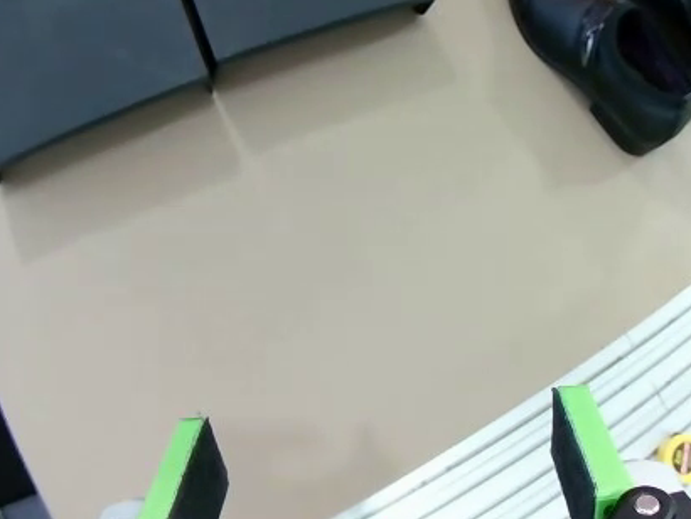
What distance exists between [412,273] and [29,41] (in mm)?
390

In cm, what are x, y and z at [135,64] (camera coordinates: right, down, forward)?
(-17.6, -16.1, 47.3)

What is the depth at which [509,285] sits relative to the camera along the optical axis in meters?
0.525

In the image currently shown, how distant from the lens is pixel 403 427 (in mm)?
487

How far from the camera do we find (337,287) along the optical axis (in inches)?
20.17

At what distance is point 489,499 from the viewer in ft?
1.999

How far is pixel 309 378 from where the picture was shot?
1.612 ft

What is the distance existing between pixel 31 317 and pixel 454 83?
44.8 centimetres

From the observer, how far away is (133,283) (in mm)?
498

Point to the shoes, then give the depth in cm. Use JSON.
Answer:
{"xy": [594, 49], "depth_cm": 51.6}

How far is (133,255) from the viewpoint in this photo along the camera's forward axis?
0.504 m

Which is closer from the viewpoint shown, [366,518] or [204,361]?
[204,361]

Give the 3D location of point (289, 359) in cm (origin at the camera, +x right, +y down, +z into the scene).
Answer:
(-4.6, 8.2, 49.4)

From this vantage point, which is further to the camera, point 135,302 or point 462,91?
point 462,91

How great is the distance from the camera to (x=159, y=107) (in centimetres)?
54.0

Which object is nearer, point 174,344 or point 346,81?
point 174,344

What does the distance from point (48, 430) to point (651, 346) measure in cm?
64.8

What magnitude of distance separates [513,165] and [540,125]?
5.6cm
